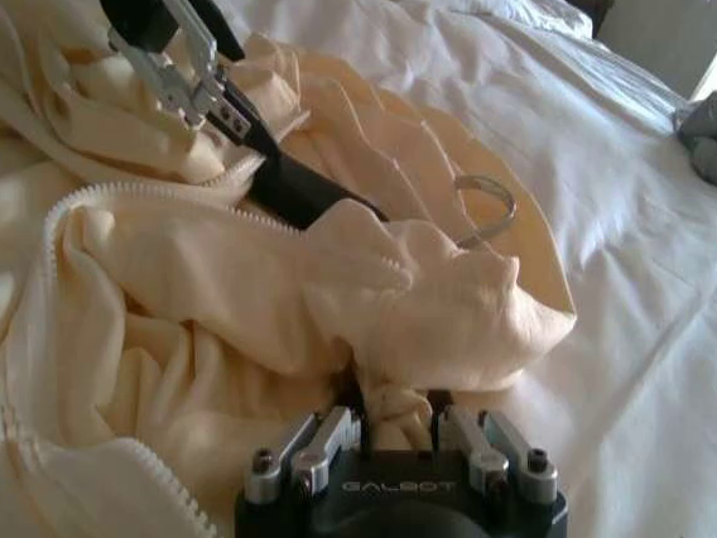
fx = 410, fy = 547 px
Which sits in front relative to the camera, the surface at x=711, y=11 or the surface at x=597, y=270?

The surface at x=597, y=270 is nearer the lens.

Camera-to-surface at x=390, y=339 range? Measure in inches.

The depth is 7.2 in.

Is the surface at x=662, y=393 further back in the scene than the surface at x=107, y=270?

yes

